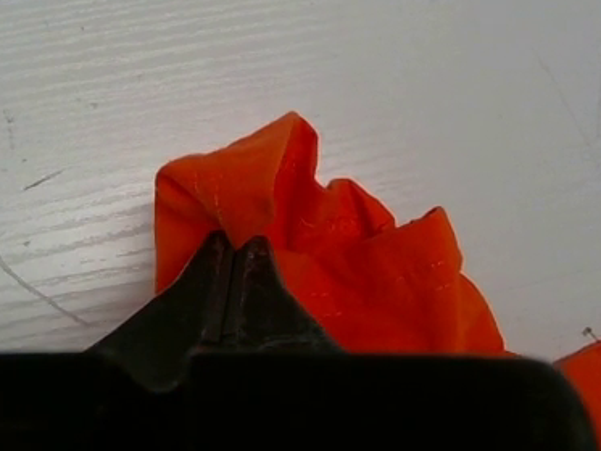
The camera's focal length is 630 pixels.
Q1. Would you say the surface at 408,131 sits under 10 cm away from the camera? Write 1 for yes and 0 for no.
A1. 0

Q2. Does the surface at 451,15 appear closer to the camera than the surface at 82,200 in this picture? Write 1 for yes and 0 for no.
A2. 0

Q3. Would you say the surface at 140,358 or the surface at 331,23 is farther from the camera?
A3. As for the surface at 140,358 and the surface at 331,23, the farther away is the surface at 331,23.

Q4. Checking: how far is the surface at 503,78 from my camera right now, in centimetres?
A4. The surface at 503,78 has a depth from the camera of 23.5 cm.

